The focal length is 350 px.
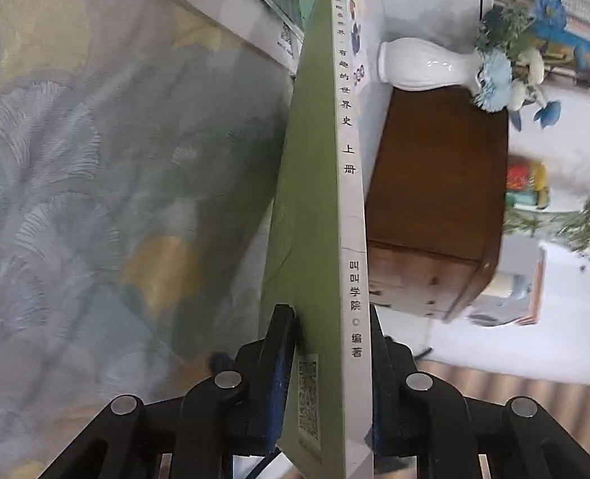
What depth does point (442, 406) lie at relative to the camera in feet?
0.22

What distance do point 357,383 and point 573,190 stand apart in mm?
1070

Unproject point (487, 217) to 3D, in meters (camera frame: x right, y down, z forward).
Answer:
(0.313, -0.034, 0.503)

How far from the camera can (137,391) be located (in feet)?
0.56

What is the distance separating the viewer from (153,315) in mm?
179

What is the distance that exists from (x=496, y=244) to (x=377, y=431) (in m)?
0.52

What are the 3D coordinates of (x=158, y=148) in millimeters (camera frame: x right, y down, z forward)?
(-69, -45, 161)

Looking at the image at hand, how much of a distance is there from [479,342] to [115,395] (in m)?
1.77

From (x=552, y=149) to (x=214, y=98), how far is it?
2.731ft

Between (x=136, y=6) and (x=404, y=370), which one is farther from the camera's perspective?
(x=136, y=6)

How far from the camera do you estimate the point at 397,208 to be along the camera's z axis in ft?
1.86

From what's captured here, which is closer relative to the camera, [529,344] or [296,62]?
[296,62]

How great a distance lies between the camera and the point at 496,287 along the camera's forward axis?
76.3 cm

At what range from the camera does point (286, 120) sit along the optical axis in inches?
10.46

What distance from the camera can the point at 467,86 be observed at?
471mm

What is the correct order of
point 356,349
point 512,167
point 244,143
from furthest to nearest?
point 512,167 → point 244,143 → point 356,349

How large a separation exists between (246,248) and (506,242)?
0.82m

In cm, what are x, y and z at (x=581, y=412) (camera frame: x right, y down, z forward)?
(148.5, 95.7, 118.9)

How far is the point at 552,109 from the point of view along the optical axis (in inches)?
18.07

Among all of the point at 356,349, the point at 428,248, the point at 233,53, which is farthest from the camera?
the point at 428,248

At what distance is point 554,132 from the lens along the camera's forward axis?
1.955 feet

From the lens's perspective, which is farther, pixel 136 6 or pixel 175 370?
pixel 175 370

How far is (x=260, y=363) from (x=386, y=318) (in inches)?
70.03
